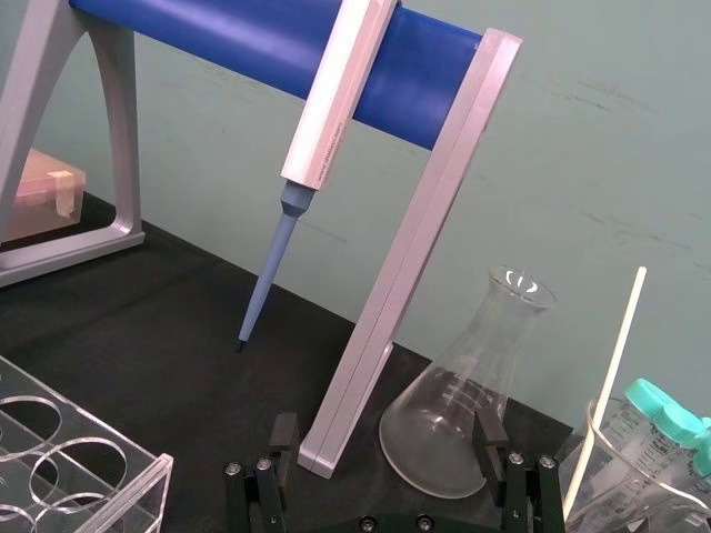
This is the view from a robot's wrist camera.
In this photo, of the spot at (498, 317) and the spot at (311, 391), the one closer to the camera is the spot at (498, 317).
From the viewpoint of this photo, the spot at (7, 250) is 36.8 centimetres away.
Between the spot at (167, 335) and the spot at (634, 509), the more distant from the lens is the spot at (167, 335).
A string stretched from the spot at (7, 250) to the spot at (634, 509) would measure 49.5 centimetres.
